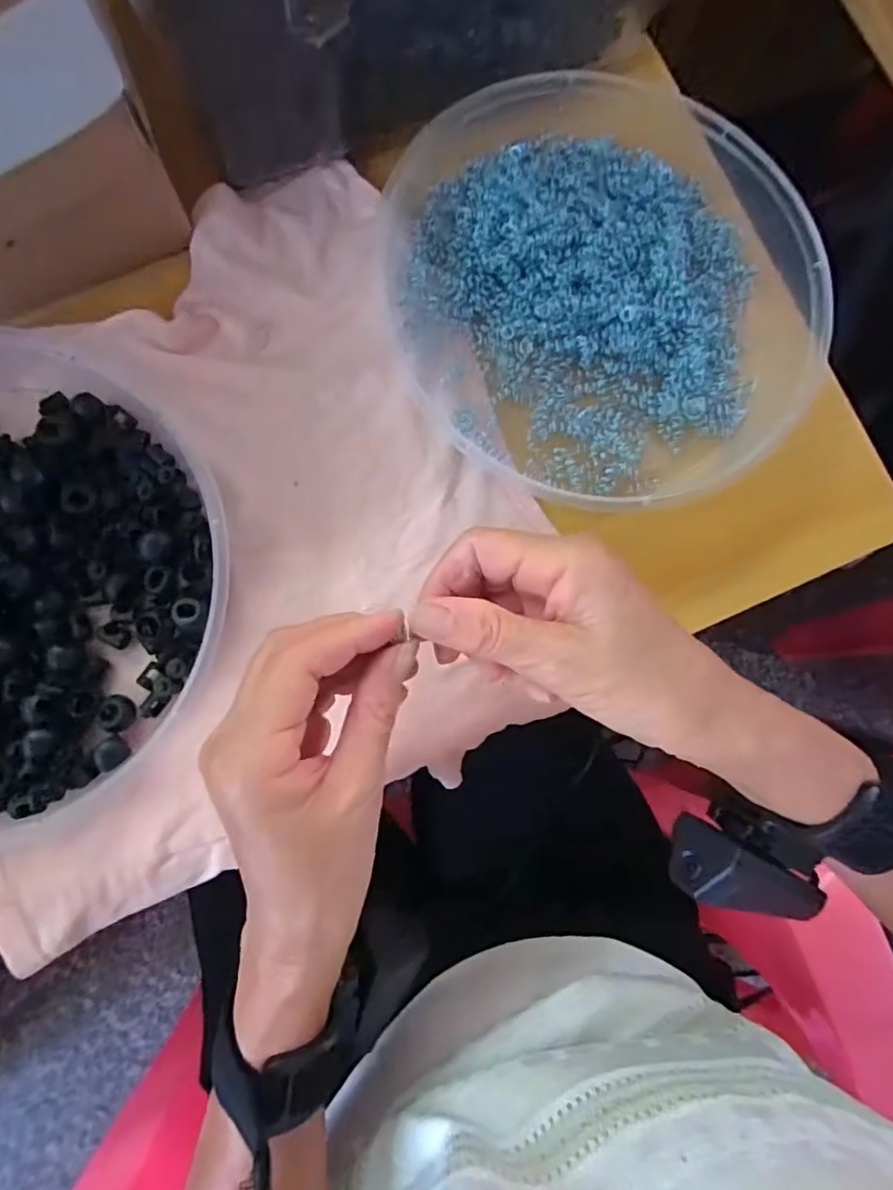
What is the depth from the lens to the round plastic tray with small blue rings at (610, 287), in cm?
31.1
